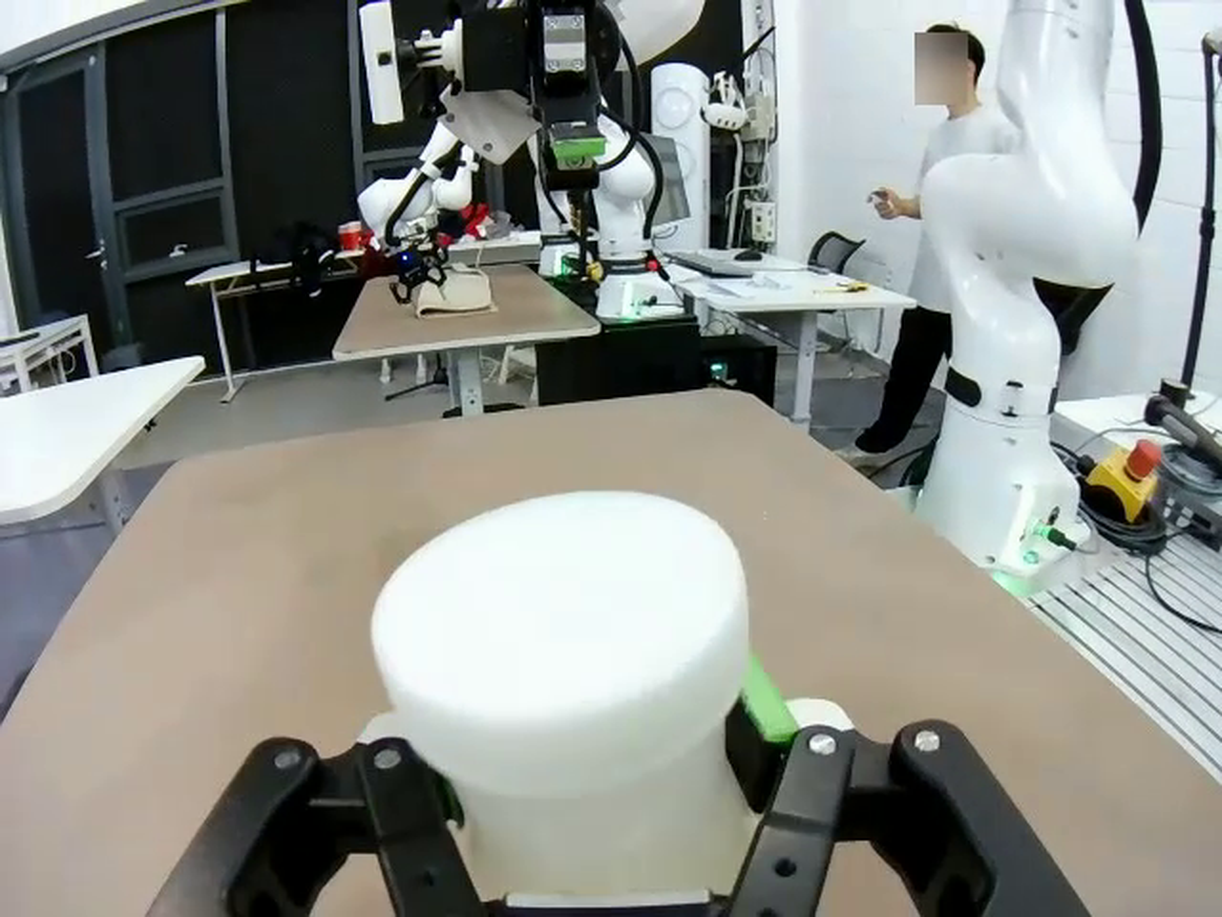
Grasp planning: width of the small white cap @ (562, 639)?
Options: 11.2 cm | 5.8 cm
5.8 cm
